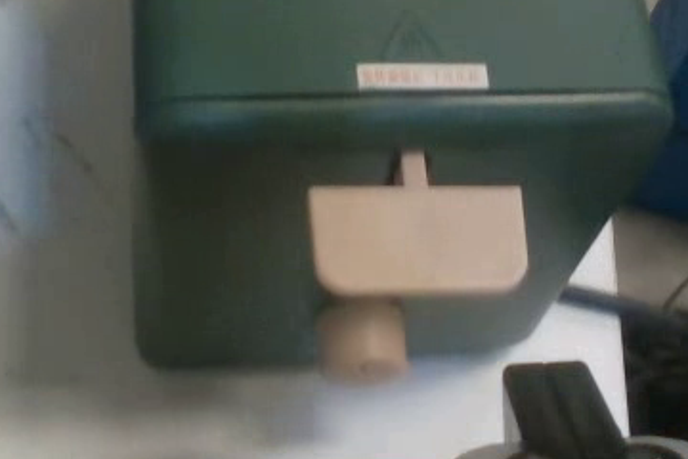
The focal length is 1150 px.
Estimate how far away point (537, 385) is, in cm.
16.8
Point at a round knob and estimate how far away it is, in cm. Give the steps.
Position in the image: (362, 339)
Edges: (317, 343), (403, 338)
Size in pixels = sqrt((403 - 317)**2 + (343 - 338)**2) = 86 px
True size ~ 2.5 cm
Distance from the camera = focal length * true size / size in pixels = 1150 * 2.5 / 86 = 33.4 cm
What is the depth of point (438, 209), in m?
0.262
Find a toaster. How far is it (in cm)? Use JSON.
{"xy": [270, 67], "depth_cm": 25.7}
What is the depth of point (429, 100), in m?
0.260
